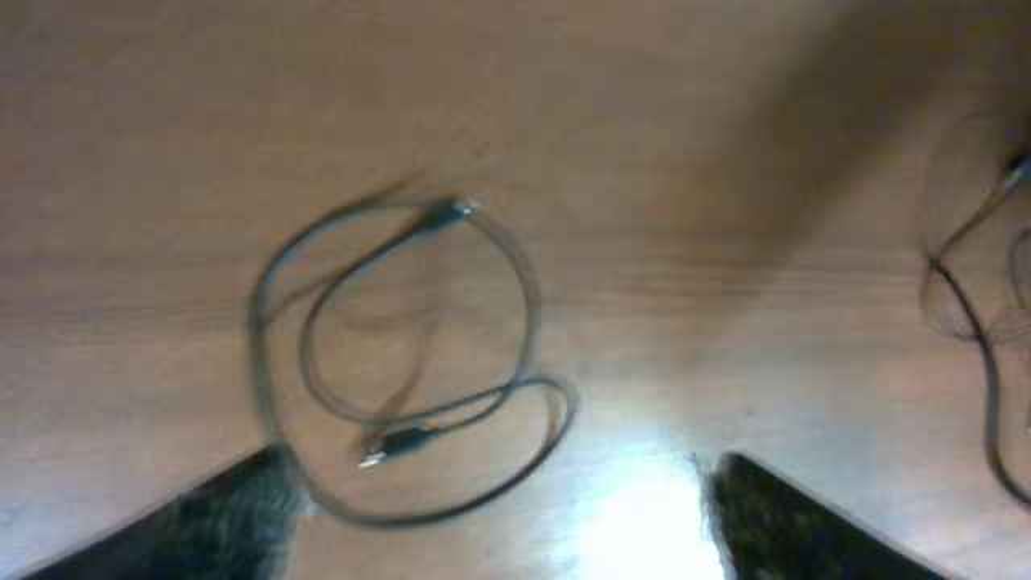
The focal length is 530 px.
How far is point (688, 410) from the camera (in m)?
0.375
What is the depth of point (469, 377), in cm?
32.2
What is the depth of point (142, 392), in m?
0.267
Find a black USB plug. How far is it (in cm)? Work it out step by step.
Location: (398, 443)
Edge pixels: (366, 453), (437, 432)
Span in the image = √((437 - 366)² + (453 - 432)²) = 74 px
True span ≈ 4.3 cm
Distance from the camera = focal length × true span / span in the image = 530 × 4.3 / 74 = 30.8 cm
